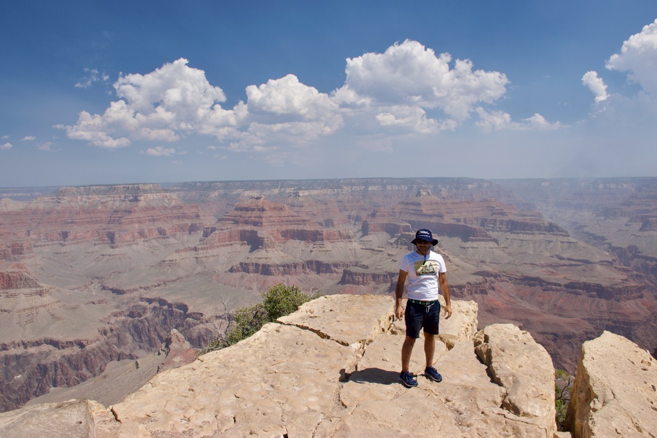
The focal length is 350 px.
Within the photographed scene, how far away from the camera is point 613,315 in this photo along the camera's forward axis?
71.7 m

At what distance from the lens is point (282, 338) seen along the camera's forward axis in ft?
31.1

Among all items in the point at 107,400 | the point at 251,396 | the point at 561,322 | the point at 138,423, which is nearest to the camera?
the point at 138,423

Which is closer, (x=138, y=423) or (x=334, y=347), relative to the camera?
(x=138, y=423)

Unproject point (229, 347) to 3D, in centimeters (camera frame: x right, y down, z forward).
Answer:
(-254, 331, 908)

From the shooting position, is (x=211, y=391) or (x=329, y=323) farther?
(x=329, y=323)

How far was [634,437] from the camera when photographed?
5.48 metres

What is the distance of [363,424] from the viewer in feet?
18.8

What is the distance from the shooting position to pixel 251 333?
19703 mm

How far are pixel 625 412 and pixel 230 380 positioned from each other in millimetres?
7354

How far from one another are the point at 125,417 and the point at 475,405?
6.04 metres

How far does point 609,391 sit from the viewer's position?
6.80 meters

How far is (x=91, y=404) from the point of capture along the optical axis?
21.5 ft

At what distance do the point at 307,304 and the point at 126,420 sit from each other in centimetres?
716

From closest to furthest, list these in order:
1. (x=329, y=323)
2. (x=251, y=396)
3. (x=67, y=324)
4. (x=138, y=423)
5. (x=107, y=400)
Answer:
1. (x=138, y=423)
2. (x=251, y=396)
3. (x=329, y=323)
4. (x=107, y=400)
5. (x=67, y=324)

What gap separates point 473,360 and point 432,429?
2923 mm

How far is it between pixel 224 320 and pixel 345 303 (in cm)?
6976

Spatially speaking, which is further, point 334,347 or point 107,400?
point 107,400

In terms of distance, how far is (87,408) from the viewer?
4.88m

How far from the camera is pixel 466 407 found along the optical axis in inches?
247

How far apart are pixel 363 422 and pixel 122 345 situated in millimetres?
87318

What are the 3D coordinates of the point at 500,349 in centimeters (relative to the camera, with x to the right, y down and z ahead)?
(394, 299, 812)

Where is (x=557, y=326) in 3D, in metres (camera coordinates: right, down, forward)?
(40.41, 19.04, 62.47)
